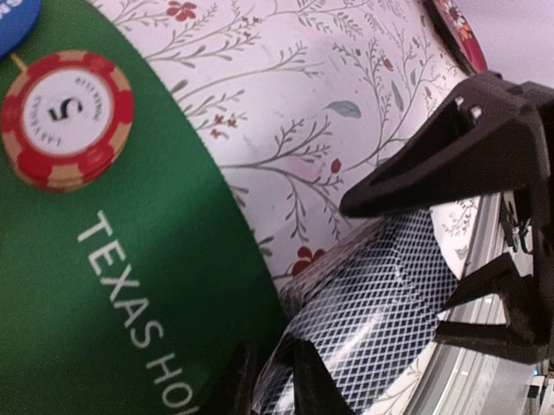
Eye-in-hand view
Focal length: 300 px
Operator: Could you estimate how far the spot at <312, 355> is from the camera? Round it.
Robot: Maybe 8 centimetres.
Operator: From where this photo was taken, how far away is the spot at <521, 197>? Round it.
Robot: It's 10 centimetres away.
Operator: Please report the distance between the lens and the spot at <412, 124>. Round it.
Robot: 18 centimetres.
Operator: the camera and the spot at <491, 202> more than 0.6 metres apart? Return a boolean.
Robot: False
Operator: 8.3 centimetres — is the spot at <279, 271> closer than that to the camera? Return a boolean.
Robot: False
